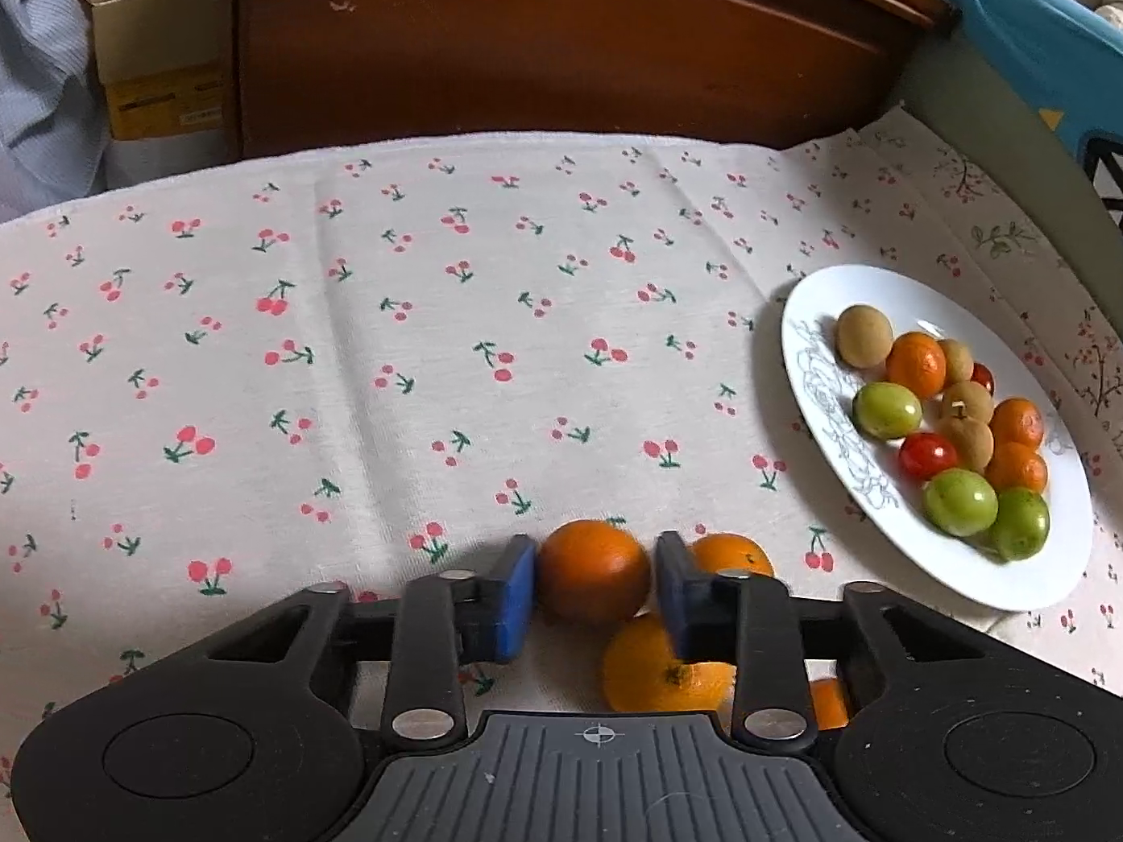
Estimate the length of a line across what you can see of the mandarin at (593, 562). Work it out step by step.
Real span ≈ 2.8 cm
Edge pixels: (593, 519), (593, 627)
Span in pixels = 627 - 519 = 108 px
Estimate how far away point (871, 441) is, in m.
0.233
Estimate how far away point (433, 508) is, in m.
0.171
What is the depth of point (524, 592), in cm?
12.4
